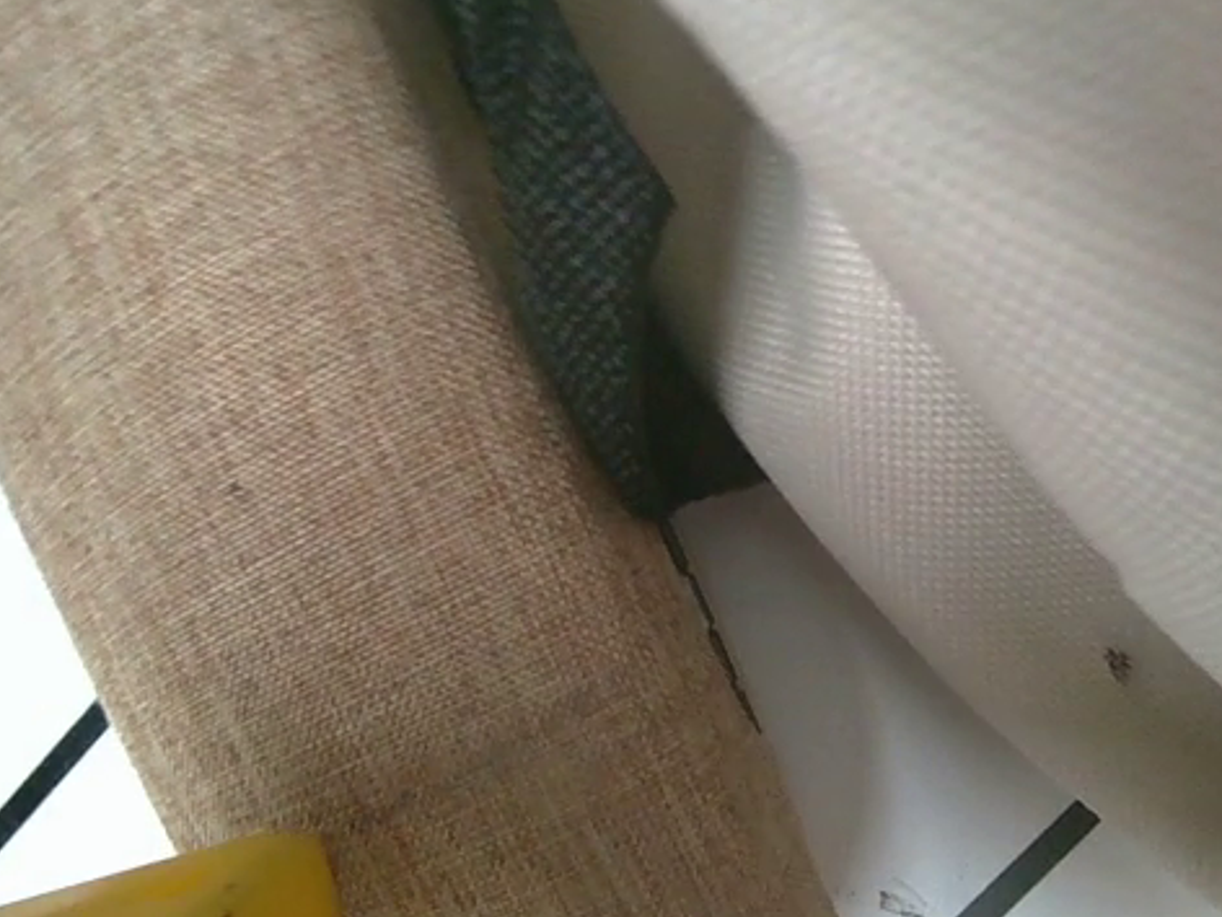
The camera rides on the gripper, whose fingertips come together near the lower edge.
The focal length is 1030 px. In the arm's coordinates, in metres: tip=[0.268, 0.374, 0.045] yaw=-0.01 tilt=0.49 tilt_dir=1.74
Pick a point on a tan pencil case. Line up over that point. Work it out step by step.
Tan pencil case: at (327, 524)
Where the gripper would land: (794, 859)
Error right in the picture ≈ -0.039 m
Error up in the picture ≈ 0.035 m
Picture right, in the arm's axes = (cos(yaw), sin(yaw)) = (cos(-0.01), sin(-0.01)) = (1.000, -0.010)
Picture up, in the arm's axes = (-sin(yaw), cos(yaw)) = (0.010, 1.000)
Move = error right × picture right + error up × picture up = -0.039 × (1.000, -0.010) + 0.035 × (0.010, 1.000) = (-0.039, 0.035) m
Target = tip + move = (0.268, 0.374) + (-0.039, 0.035) = (0.229, 0.409) m
Distance to move = √((-0.039)² + 0.035²) = 0.052 m
Lined up before the move (within 0.02 m)? 0.052 ≥ 0.02, so no
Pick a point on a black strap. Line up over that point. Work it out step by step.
Black strap: at (560, 187)
Where the gripper would land: (794, 859)
Error right in the picture ≈ -0.016 m
Error up in the picture ≈ 0.061 m
Picture right, in the arm's axes = (cos(yaw), sin(yaw)) = (cos(-0.01), sin(-0.01)) = (1.000, -0.010)
Picture up, in the arm's axes = (-sin(yaw), cos(yaw)) = (0.010, 1.000)
Move = error right × picture right + error up × picture up = -0.016 × (1.000, -0.010) + 0.061 × (0.010, 1.000) = (-0.015, 0.061) m
Target = tip + move = (0.268, 0.374) + (-0.015, 0.061) = (0.253, 0.435) m
Distance to move = √((-0.015)² + 0.061²) = 0.063 m
Lined up before the move (within 0.02 m)? 0.063 ≥ 0.02, so no
